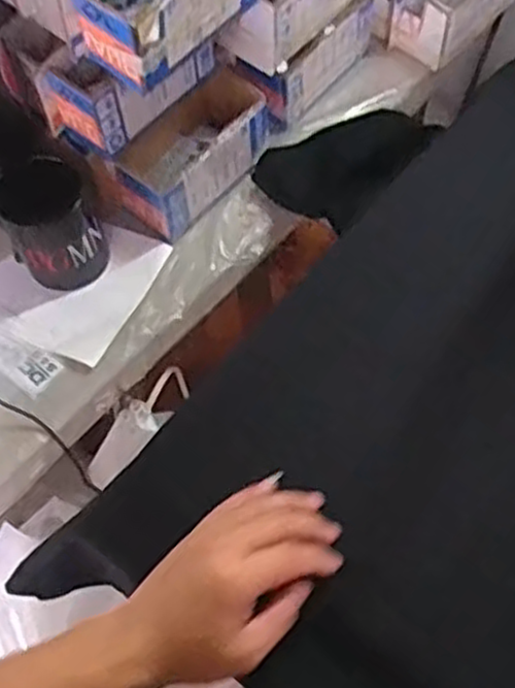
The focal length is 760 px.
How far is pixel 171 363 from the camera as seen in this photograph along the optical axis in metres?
0.817

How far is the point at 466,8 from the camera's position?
853mm

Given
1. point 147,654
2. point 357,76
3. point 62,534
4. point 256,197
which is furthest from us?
point 357,76

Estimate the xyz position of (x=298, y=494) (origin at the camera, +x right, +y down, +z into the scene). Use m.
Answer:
(0.027, 0.102, 0.504)

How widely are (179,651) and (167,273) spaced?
0.428m

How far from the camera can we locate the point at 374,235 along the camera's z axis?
60.1cm

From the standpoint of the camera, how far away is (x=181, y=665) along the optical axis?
16.68 inches

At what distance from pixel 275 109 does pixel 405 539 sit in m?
0.501

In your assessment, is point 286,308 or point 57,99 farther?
point 57,99

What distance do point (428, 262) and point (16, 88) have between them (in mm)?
380

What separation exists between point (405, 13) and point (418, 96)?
0.089m

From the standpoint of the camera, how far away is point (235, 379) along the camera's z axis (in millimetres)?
586

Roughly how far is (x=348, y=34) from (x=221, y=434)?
0.495 metres

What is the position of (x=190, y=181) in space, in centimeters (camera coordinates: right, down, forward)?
(-6.3, -15.3, 75.5)

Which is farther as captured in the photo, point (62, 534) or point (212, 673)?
point (62, 534)

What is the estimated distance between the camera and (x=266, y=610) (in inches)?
17.54

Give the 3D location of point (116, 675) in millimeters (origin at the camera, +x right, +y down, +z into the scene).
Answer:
(-80, 187, 416)

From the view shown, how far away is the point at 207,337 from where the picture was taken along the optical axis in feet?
2.709

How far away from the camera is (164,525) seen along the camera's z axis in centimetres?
59.1

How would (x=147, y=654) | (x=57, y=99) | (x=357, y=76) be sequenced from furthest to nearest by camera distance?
(x=357, y=76) > (x=57, y=99) > (x=147, y=654)

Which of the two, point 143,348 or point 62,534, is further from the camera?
point 143,348

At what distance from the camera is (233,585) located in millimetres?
432

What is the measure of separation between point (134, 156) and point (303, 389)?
0.332 m
